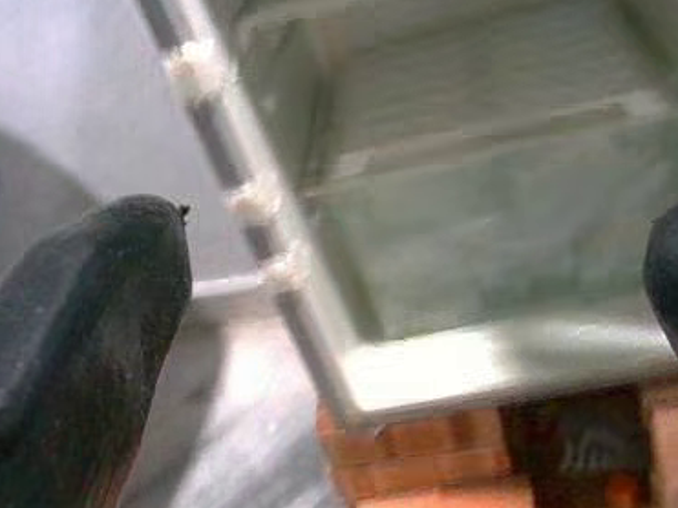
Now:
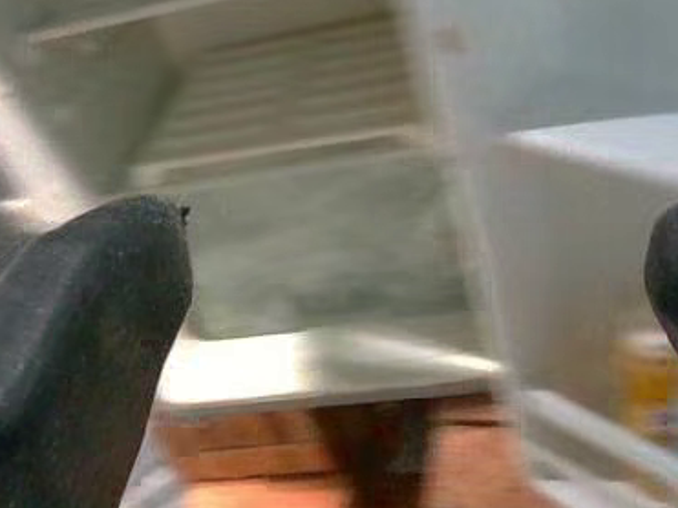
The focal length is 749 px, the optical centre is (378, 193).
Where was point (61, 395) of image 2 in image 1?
on the gripper
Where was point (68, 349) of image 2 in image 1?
on the gripper
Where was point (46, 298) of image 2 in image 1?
on the gripper
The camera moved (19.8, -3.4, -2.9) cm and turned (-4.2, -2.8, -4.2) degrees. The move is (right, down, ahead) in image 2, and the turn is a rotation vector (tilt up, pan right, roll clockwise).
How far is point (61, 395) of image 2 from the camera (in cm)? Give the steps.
Match in image 1: it moves with the camera, so can't triangulate
Depth by eye: about 6.4 cm
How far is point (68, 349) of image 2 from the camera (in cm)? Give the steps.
Match in image 1: it moves with the camera, so can't triangulate
Depth by eye: about 6.5 cm
